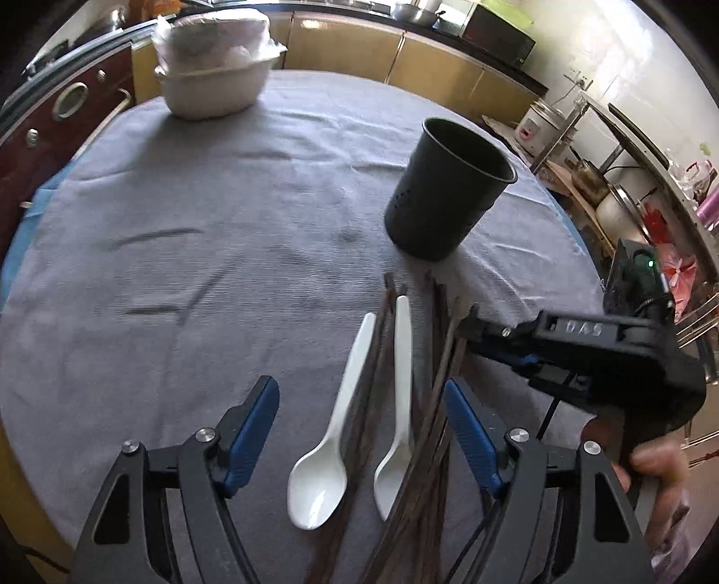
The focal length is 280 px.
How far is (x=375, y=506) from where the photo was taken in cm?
13.9

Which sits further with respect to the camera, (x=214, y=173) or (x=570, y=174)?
(x=570, y=174)

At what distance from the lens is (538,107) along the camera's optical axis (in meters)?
0.73

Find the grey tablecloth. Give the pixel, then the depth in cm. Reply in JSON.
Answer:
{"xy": [202, 251], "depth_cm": 18.4}

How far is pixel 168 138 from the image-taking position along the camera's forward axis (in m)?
0.23

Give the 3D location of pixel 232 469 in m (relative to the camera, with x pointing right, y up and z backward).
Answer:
(-0.038, -0.048, -0.066)

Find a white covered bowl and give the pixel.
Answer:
[215,72]

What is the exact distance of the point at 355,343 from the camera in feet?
0.60

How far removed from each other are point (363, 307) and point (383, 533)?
15.8 centimetres

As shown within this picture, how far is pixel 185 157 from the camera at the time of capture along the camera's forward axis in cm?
22.5

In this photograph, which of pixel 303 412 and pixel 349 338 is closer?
pixel 303 412

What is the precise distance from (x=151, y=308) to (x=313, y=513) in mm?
169

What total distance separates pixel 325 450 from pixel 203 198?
0.742 feet

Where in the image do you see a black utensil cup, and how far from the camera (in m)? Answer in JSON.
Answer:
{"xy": [445, 197], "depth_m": 0.179}

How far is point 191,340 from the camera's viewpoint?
155 mm

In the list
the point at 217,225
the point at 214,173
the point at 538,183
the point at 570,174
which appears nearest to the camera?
the point at 217,225

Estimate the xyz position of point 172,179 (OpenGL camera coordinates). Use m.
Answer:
(-0.187, 0.130, -0.208)

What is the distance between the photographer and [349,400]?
0.536 ft

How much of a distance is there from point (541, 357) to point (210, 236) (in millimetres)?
249

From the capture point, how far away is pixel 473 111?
3.312 feet
